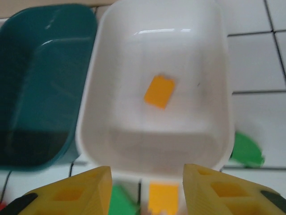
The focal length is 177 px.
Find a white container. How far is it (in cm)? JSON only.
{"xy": [107, 67], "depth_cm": 25.7}
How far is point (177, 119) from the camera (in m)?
0.246
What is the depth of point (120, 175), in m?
0.172
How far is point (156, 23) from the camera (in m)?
0.293
